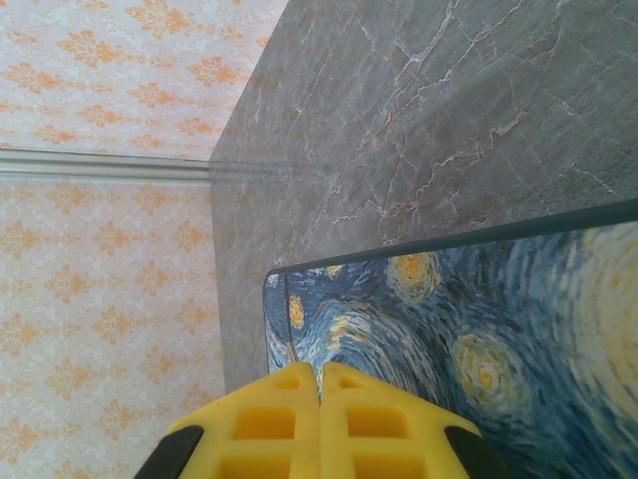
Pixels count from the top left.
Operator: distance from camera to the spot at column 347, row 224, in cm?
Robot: 25.8 cm
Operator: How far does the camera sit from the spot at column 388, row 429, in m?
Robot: 0.073 m
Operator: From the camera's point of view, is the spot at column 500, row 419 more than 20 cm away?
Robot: No
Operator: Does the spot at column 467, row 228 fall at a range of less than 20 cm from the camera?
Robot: Yes
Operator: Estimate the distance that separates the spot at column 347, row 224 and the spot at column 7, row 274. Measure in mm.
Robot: 581 mm
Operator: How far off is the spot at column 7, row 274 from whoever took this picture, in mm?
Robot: 573 mm
